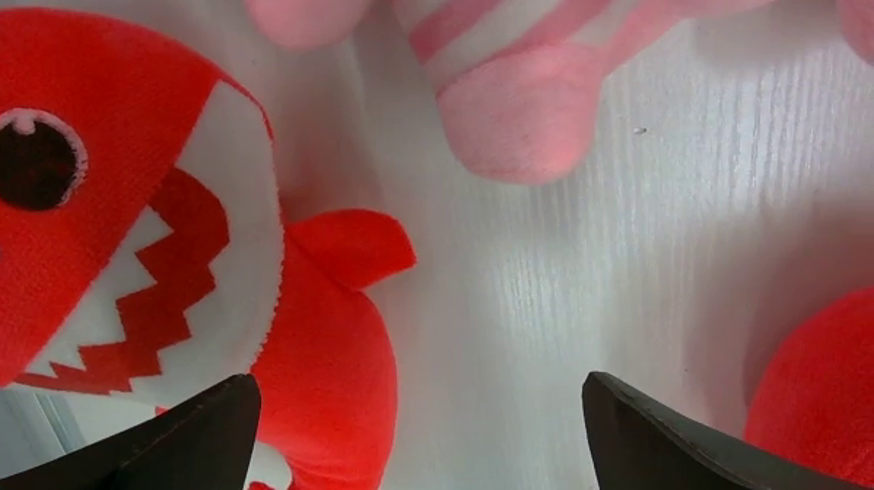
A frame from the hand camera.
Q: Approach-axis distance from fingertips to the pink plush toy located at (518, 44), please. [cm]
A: 6.0
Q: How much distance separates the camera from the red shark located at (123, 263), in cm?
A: 14.1
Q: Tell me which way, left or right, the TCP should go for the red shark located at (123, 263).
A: left
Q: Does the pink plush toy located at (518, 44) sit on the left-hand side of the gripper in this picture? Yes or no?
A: no
